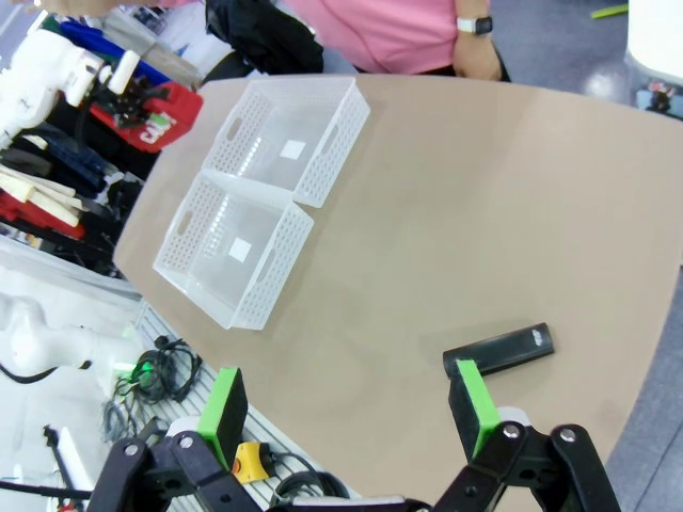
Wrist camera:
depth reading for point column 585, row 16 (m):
1.38
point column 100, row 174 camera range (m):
1.67
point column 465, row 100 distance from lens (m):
0.52
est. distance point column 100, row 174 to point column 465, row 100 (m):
1.83
